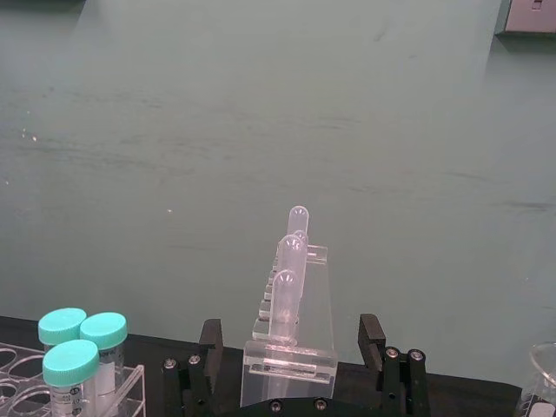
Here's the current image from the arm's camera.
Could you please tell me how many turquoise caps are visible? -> There are three turquoise caps.
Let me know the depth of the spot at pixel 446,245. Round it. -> I'd estimate 74 centimeters.
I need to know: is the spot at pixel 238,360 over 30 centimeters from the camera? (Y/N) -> Y
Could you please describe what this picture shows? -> A black robot gripper faces a clear plastic stand holding translucent rounded pieces on a dark surface, with capped tubes in a clear rack to the left, part of a clear container at the right edge and a plain grey-green wall behind.
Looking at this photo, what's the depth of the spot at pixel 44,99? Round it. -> The depth is 75 centimeters.
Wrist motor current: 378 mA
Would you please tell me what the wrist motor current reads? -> 378 mA
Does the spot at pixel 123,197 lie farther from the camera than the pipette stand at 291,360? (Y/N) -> Y
